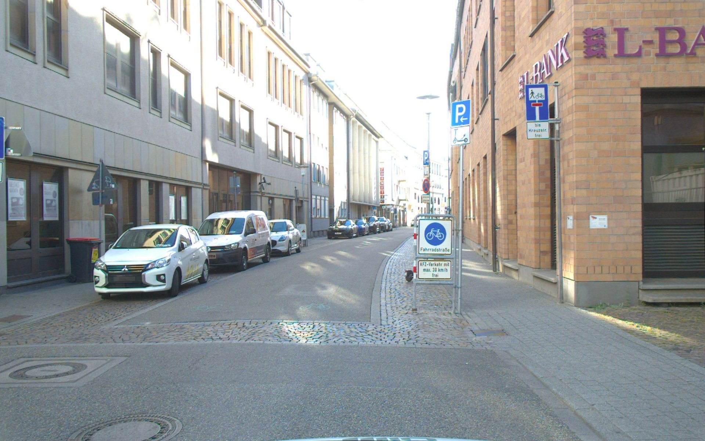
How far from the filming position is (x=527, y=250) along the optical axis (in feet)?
44.2

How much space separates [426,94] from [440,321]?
884 cm

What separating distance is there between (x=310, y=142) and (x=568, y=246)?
36.0m

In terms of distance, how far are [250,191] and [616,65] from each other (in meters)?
25.0

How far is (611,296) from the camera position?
10.1 metres

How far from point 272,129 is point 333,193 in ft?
60.9

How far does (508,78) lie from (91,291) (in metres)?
11.2

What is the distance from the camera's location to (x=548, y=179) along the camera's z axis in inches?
502

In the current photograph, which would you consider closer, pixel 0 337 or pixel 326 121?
pixel 0 337

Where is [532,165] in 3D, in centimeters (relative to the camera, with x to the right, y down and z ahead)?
(382, -108, 1298)

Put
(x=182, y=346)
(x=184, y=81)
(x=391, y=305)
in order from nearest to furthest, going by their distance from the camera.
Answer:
(x=182, y=346) < (x=391, y=305) < (x=184, y=81)

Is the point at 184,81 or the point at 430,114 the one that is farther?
the point at 184,81

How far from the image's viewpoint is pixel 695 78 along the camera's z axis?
10077mm

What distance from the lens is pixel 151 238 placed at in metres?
14.3

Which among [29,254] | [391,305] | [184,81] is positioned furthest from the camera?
[184,81]

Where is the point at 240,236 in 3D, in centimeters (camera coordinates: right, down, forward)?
(-362, 58, 1815)

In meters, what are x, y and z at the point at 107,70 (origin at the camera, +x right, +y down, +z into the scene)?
(-7.07, -3.94, 16.73)

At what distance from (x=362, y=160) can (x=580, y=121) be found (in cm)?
5892

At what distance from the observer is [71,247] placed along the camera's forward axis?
48.8ft

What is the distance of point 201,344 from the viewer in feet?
23.8

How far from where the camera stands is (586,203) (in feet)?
32.8

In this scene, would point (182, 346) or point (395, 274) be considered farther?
point (395, 274)

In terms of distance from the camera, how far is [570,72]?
1044 cm
